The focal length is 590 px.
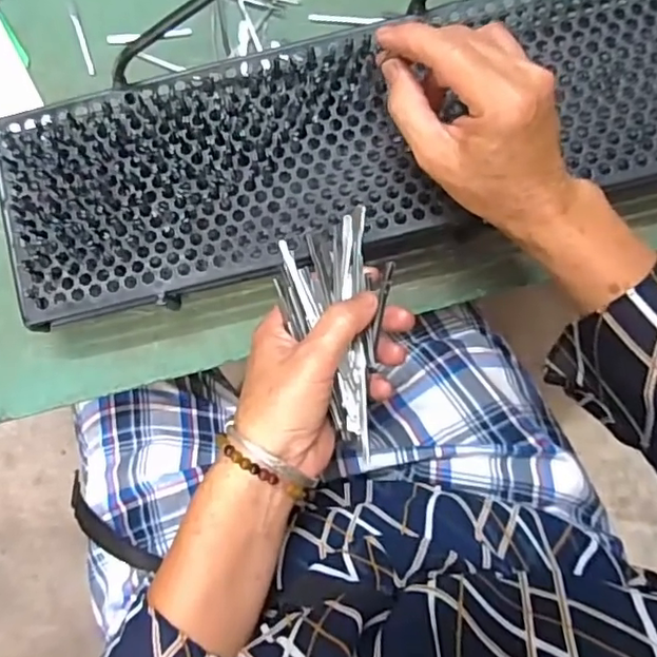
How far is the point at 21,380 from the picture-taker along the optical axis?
42.2 centimetres

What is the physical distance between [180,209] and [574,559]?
0.33m

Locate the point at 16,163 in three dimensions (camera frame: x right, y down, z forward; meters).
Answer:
(-0.207, -0.108, 0.354)

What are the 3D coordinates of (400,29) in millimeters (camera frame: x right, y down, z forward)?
(37, -159, 302)

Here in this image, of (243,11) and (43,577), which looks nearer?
(243,11)

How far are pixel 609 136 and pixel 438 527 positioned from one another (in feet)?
0.87

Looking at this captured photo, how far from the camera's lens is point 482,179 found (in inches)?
12.45

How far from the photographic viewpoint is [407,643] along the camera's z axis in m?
0.29

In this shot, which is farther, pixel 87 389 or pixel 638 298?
pixel 87 389

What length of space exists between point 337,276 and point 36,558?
37.57 inches

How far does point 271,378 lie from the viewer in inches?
12.77

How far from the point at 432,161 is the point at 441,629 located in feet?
0.73

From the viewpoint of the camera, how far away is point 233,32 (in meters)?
0.44

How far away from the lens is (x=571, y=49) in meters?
0.39

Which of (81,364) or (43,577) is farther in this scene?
(43,577)

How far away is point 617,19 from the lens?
0.39 meters

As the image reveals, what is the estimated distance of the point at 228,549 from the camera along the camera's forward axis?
12.53 inches

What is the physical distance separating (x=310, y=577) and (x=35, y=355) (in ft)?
0.80

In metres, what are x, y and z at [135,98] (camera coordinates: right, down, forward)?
(-0.129, -0.153, 0.362)

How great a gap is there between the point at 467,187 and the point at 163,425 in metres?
0.31

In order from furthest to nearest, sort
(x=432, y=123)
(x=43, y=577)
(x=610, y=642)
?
(x=43, y=577)
(x=432, y=123)
(x=610, y=642)

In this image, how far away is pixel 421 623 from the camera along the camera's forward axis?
0.30 metres

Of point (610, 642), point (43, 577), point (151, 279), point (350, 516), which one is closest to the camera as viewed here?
point (610, 642)
